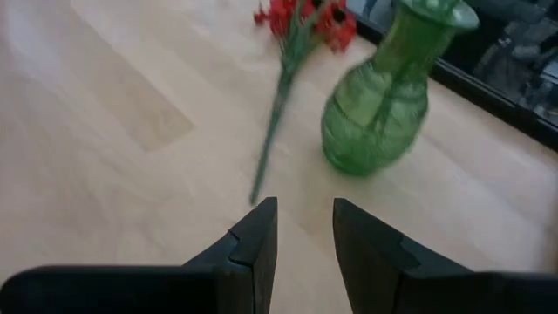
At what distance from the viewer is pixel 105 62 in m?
0.277

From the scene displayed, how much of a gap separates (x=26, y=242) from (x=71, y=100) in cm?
12.7

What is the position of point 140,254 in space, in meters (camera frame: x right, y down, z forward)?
(-0.087, 0.059, 0.173)

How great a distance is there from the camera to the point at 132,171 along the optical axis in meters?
0.208

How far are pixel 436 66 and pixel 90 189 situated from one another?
1.326 feet

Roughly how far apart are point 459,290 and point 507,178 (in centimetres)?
31.3

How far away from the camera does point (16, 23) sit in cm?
28.9

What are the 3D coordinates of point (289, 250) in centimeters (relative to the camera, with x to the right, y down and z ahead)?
(0.6, 6.3, 19.2)

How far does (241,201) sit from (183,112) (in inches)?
4.17

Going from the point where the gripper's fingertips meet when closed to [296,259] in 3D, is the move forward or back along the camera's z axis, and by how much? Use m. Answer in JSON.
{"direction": "forward", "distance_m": 0.080}

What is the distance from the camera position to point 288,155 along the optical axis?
24.6 cm

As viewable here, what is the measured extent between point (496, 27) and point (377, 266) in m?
2.436

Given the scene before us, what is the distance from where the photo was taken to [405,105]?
0.186m

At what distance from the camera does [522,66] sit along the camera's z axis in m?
2.475

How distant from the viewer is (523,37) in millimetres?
2028

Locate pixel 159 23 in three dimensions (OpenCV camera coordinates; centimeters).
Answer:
(-14.8, -16.3, 33.9)

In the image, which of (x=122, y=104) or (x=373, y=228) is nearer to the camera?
(x=373, y=228)

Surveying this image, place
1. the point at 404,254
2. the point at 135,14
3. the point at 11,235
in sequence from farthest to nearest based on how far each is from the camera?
1. the point at 135,14
2. the point at 11,235
3. the point at 404,254

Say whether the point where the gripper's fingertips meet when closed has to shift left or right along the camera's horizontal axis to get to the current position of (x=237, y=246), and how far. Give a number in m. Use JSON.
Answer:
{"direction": "left", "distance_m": 0.021}

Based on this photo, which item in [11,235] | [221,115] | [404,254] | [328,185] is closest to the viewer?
[404,254]

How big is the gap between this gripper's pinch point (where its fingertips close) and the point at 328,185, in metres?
0.128

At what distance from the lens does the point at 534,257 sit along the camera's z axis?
0.226 metres

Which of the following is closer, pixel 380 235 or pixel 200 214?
pixel 380 235

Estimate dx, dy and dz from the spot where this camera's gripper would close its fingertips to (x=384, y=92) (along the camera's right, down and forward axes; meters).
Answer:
(0.057, -0.061, 0.075)

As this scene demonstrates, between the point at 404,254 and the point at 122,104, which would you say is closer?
the point at 404,254

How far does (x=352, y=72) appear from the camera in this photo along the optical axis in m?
0.206

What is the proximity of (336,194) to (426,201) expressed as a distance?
0.083 meters
